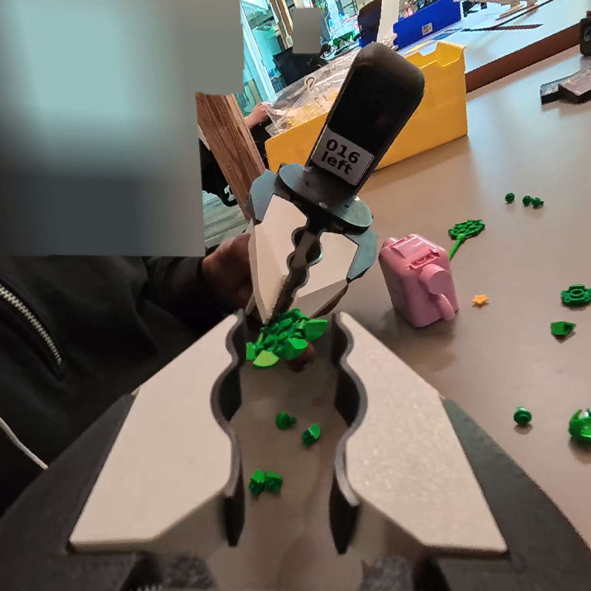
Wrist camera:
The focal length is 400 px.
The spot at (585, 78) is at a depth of 531 mm.
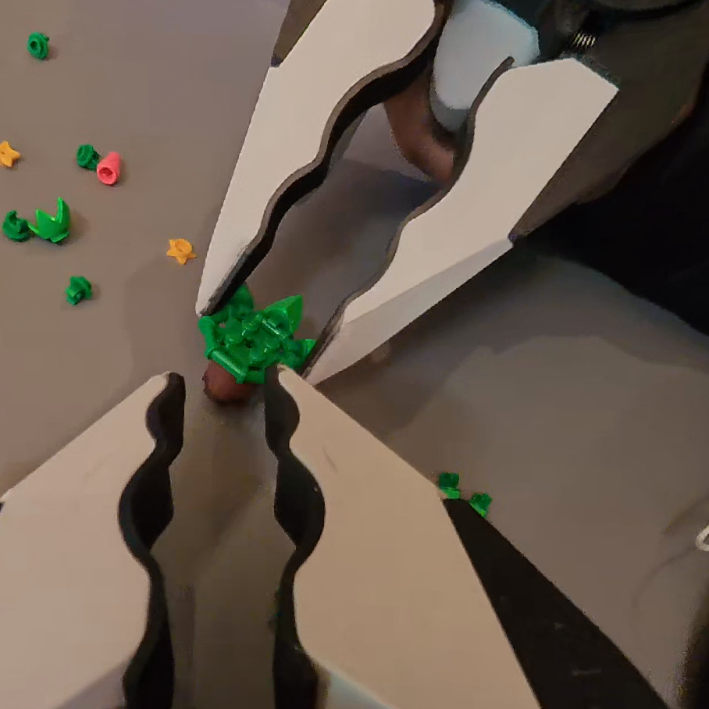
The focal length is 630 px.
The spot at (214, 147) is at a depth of 252 mm.
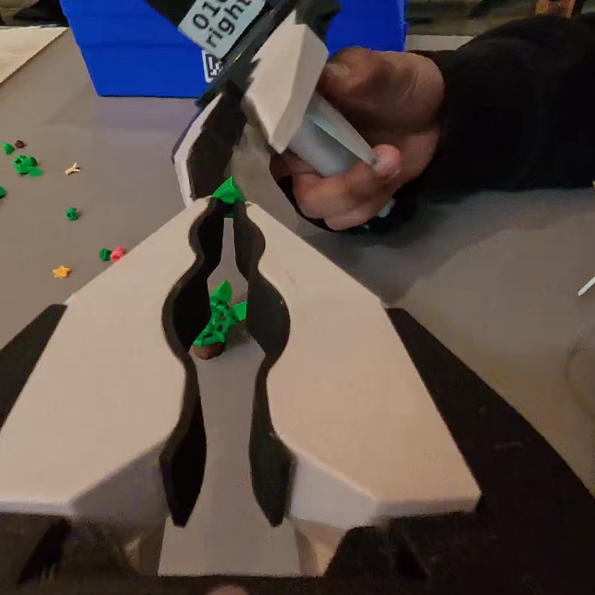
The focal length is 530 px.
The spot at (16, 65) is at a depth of 541 mm.
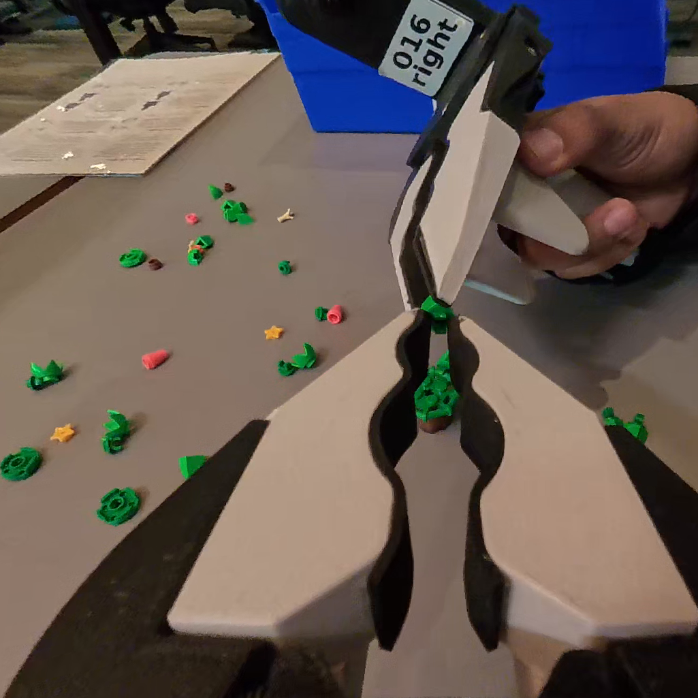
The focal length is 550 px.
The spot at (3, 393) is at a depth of 330 mm.
